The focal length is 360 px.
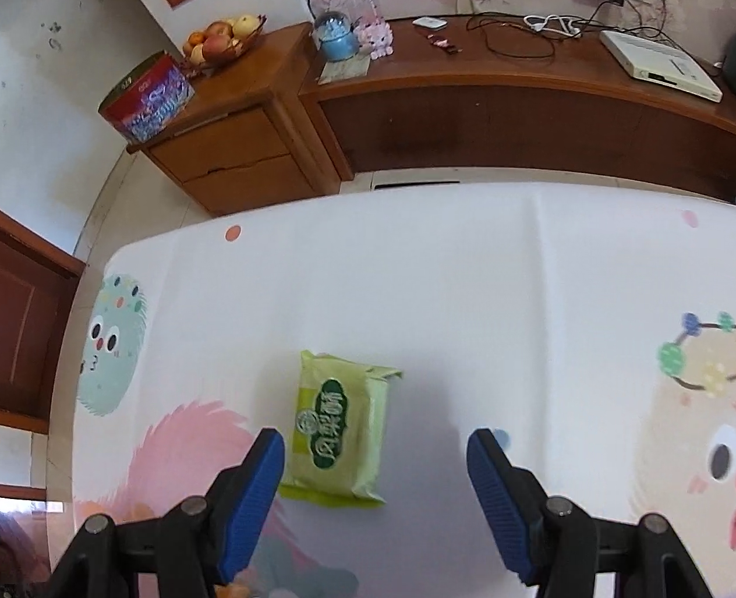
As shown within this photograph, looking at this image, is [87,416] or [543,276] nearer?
[543,276]

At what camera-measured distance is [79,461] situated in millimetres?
198

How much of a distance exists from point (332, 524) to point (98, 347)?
23.7 cm

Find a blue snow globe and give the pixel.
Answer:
(336, 34)

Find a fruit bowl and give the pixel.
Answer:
(223, 40)

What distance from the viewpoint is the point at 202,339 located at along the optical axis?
19.9 cm

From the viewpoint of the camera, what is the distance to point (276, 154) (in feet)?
2.815

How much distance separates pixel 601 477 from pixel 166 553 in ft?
0.531

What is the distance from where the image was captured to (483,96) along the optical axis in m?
0.742

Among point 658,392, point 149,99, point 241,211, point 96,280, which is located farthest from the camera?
point 96,280

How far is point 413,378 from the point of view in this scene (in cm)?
15.7

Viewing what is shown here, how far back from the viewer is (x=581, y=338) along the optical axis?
14.3cm

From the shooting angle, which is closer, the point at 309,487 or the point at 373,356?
the point at 309,487

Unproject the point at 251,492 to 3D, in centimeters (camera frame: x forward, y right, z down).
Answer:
(8.0, -3.1, 5.0)

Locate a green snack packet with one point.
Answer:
(339, 430)

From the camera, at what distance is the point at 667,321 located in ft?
0.434

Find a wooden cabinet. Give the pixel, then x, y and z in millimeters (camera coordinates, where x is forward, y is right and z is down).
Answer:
(234, 145), at (821, -342, -407)

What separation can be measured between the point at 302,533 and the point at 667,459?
0.180 meters

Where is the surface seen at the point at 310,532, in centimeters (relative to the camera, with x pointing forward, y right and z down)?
(14.1, -2.8, 10.9)

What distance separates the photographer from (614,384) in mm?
131

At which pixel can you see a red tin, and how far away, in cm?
(147, 98), 64.6 cm

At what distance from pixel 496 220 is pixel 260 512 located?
170 millimetres

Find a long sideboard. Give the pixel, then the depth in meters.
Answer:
[549, 98], 0.688 meters
